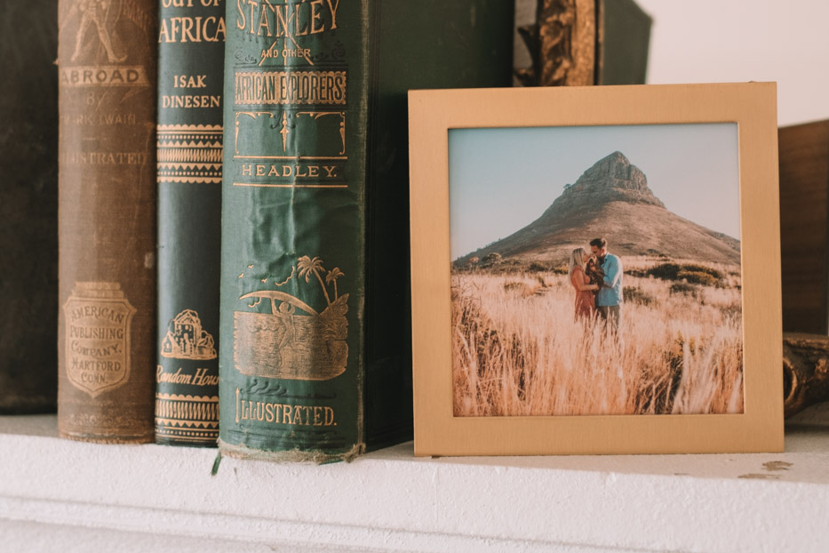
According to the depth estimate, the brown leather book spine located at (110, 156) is 67.1 centimeters from the camera.
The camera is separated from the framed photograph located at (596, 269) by 62.7 centimeters.
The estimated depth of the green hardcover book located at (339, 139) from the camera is 62.0 centimeters.
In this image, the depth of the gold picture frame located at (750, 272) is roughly 62.6 centimeters.
